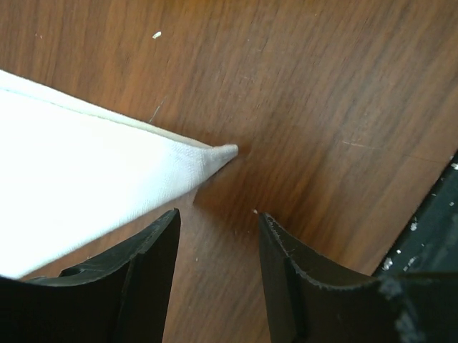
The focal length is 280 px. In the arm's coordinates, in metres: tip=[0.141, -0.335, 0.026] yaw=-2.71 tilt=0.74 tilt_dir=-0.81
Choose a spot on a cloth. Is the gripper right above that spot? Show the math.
Cloth: pixel (86, 168)
Where the gripper would land: (226, 212)
Error right in the image ≈ -0.091 m
Error up in the image ≈ 0.023 m
Image right, in the arm's axes = (cos(yaw), sin(yaw)) = (cos(-2.71), sin(-2.71)) = (-0.908, -0.418)
Image up, in the arm's axes = (-sin(yaw), cos(yaw)) = (0.418, -0.908)
Move = error right * image right + error up * image up = -0.091 * (-0.908, -0.418) + 0.023 * (0.418, -0.908) = (0.092, 0.017) m
Goal = tip + move = (0.141, -0.335) + (0.092, 0.017) = (0.233, -0.318) m
Length of the move = sqrt(0.092^2 + 0.017^2) = 0.094 m
Lined up (within 0.02 m)? 0.094 >= 0.02, so no
